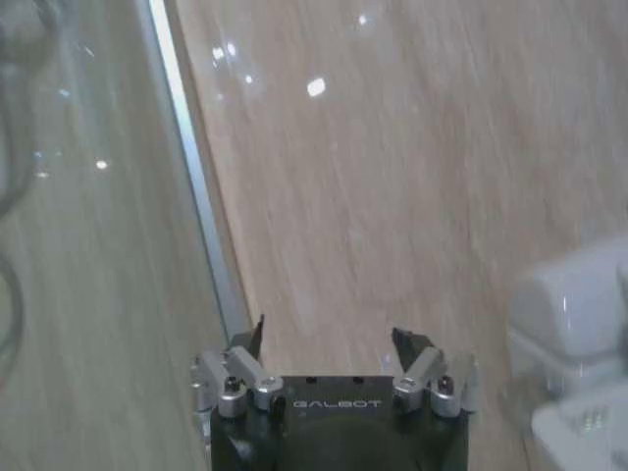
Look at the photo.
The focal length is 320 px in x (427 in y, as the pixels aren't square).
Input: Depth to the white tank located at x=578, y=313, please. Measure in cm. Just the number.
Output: 32.0
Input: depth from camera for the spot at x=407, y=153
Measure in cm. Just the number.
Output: 47.3
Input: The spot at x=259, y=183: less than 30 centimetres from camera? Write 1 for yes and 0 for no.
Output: 0
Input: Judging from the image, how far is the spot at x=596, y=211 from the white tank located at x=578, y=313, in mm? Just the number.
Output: 175
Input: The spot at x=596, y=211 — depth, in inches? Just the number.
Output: 16.7
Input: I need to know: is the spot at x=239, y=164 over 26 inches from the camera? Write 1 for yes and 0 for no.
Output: 0
